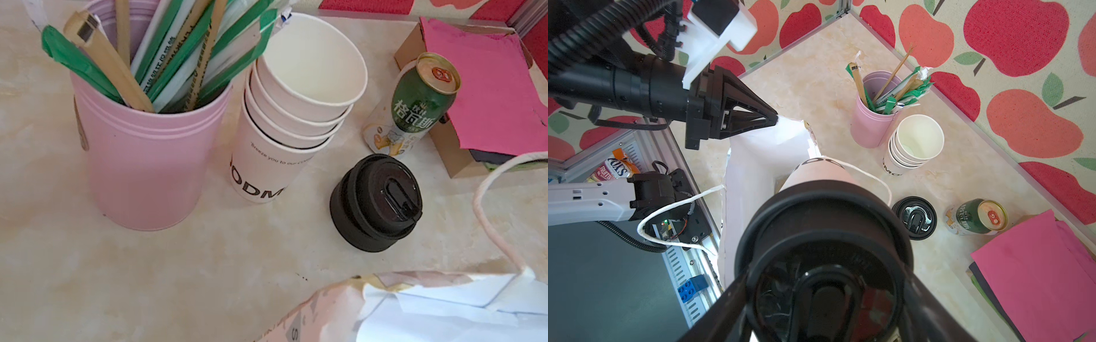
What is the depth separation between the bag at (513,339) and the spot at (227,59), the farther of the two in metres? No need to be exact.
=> Approx. 0.13 m.
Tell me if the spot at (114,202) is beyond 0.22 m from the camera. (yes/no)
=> Yes.
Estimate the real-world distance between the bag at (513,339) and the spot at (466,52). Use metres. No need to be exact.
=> Approx. 0.52 m.
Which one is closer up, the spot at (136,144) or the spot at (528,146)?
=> The spot at (136,144).
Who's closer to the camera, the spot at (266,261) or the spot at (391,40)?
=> The spot at (266,261).
